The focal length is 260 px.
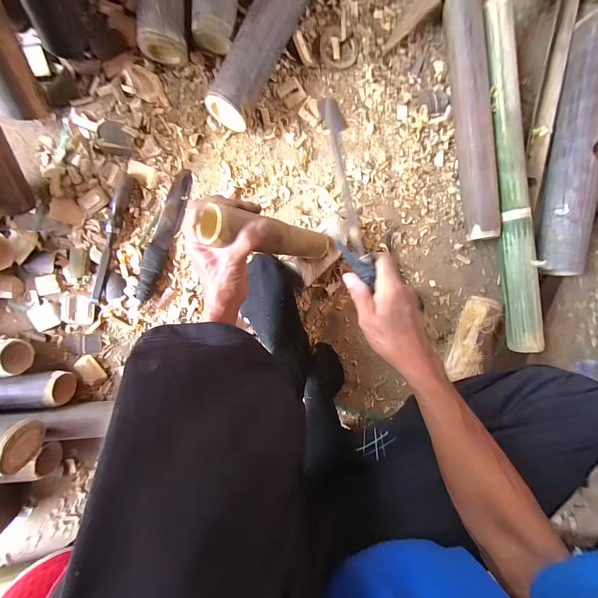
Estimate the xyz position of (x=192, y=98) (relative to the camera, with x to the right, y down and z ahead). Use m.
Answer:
(-0.197, -0.370, 0.477)

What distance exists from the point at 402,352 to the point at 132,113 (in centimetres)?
59.6

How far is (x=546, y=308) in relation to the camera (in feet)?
1.93

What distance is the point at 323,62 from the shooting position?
1.617 ft

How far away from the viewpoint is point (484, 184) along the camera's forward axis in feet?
1.61

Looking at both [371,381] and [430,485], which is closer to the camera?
[430,485]

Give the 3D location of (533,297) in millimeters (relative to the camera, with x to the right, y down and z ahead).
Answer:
(446, -3, 491)

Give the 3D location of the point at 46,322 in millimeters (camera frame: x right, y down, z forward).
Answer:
(-471, 44, 481)

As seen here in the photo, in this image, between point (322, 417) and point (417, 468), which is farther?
point (322, 417)

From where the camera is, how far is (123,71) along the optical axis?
437 mm

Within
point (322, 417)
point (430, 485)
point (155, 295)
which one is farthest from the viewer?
point (155, 295)

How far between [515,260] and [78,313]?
830 millimetres

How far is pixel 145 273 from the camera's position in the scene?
475mm

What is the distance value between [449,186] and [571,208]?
0.22 m

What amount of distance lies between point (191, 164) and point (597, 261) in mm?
896

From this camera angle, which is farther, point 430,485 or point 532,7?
point 532,7

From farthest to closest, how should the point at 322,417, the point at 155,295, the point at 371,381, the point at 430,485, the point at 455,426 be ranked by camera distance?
the point at 371,381
the point at 155,295
the point at 322,417
the point at 430,485
the point at 455,426

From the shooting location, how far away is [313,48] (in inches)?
19.17

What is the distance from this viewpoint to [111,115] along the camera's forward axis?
0.46 metres

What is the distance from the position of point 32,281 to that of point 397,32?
2.733 ft

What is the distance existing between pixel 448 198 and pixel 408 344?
1.319 feet

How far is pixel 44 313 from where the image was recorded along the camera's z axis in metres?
0.48

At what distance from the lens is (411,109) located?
1.683ft
